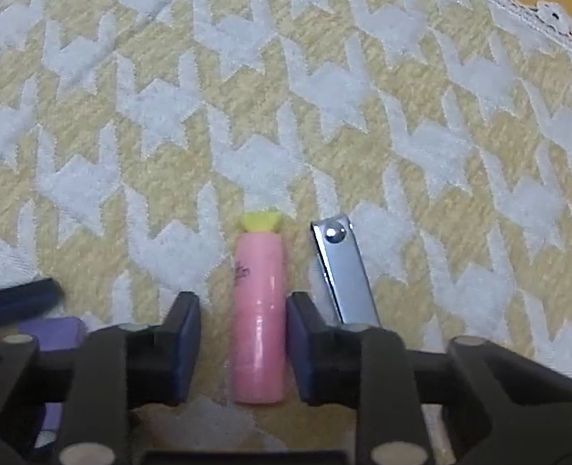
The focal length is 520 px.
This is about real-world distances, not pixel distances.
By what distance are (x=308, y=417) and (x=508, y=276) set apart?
8.5cm

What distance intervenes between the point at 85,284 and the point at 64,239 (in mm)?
18

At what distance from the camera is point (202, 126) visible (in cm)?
18.8

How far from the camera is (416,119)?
19.4 cm

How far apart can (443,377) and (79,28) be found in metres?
0.194

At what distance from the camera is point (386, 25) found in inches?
8.14

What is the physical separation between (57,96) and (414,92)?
0.140 m

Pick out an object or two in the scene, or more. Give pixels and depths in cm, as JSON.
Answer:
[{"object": "pink tube", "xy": [257, 318], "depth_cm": 15.6}]

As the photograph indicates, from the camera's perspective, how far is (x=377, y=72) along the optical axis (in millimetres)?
199

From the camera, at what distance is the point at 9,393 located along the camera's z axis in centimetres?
6.8

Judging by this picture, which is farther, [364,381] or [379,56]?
[379,56]

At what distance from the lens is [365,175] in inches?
7.31

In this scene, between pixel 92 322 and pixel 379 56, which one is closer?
pixel 92 322

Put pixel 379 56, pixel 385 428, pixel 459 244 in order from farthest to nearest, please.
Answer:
pixel 379 56
pixel 459 244
pixel 385 428

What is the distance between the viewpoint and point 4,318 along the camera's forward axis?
142 mm

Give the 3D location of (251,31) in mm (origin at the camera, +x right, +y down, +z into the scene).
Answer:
(-13, -80, 202)

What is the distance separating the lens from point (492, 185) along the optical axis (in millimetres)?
187

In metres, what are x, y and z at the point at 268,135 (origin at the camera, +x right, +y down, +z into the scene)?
(-0.006, -0.035, 0.188)
